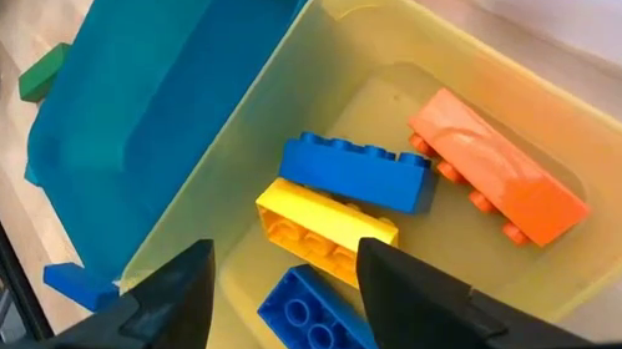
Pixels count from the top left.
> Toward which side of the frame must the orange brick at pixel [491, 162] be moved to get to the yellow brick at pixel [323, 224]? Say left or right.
Left
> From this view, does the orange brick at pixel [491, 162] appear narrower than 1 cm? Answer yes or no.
No
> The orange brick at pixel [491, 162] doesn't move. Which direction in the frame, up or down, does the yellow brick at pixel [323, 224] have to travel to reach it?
Up
